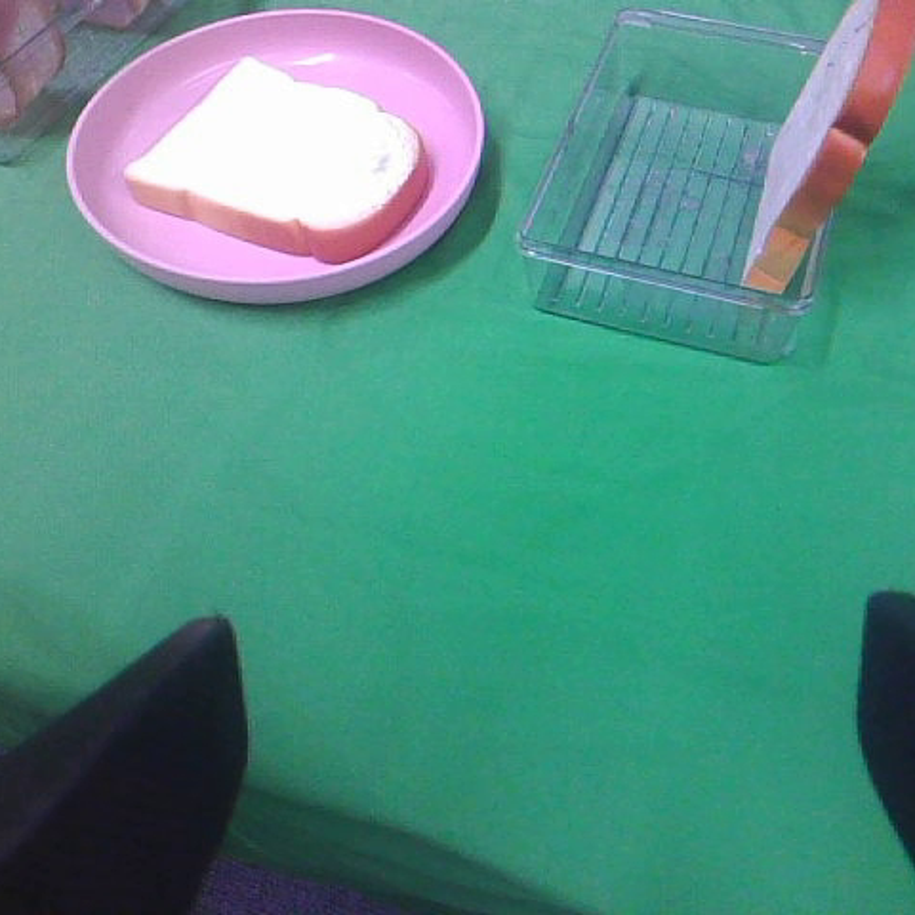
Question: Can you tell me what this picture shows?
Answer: A slice of bread sits on a pink plate beside a clear plastic container with another slice leaning in it, all on a green cloth, with dark gripper fingers at the bottom edges.

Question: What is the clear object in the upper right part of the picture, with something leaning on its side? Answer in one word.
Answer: Container

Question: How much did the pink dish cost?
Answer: Can't tell from the photo.

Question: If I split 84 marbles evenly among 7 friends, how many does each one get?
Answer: Each friend gets 12 marbles.

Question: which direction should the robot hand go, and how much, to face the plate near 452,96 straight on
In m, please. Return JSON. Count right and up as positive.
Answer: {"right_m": -0.036, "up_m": 0.054}

